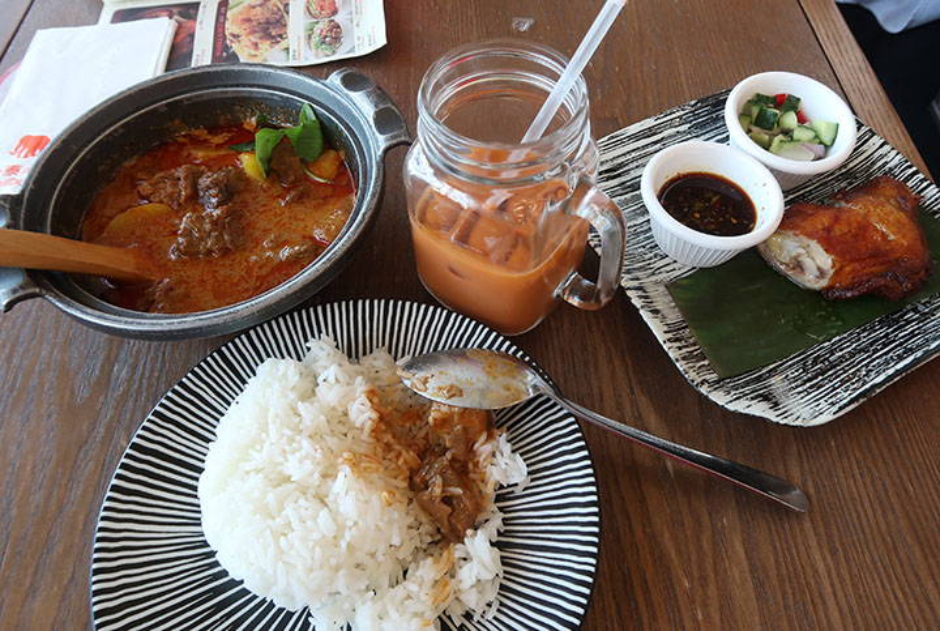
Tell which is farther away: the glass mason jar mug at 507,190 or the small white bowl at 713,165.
The small white bowl

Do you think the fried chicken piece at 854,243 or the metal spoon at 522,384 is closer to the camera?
The metal spoon

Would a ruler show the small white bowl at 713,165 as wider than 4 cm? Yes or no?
Yes

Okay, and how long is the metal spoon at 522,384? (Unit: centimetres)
~18.2 cm

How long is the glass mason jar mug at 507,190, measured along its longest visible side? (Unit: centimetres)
~12.6 cm

